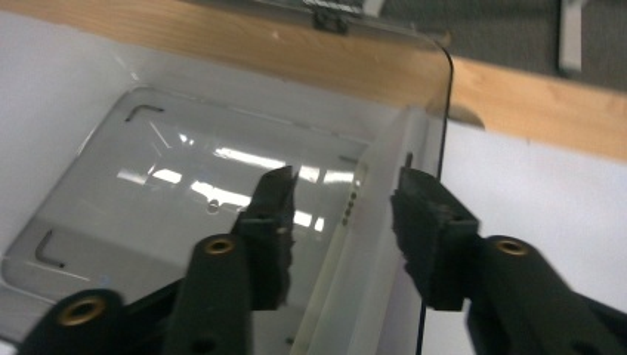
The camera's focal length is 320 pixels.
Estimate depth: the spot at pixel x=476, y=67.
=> Roughly 12.4 in
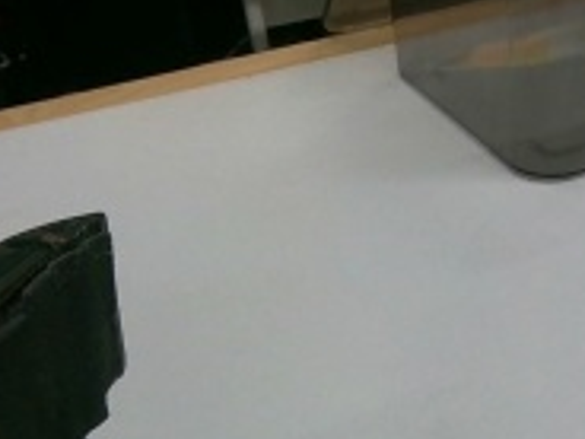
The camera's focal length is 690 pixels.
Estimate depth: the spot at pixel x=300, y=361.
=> Roughly 8.7 in
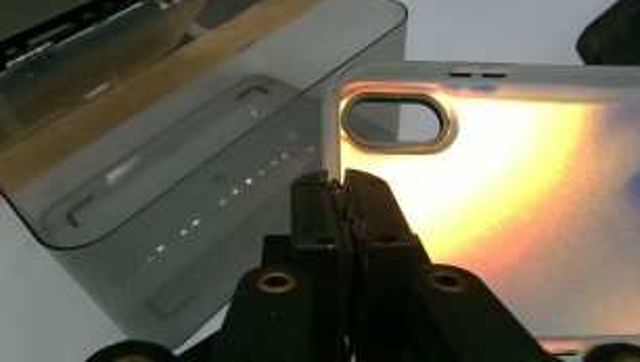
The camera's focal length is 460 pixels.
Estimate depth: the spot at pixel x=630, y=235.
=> Roughly 4.3 in
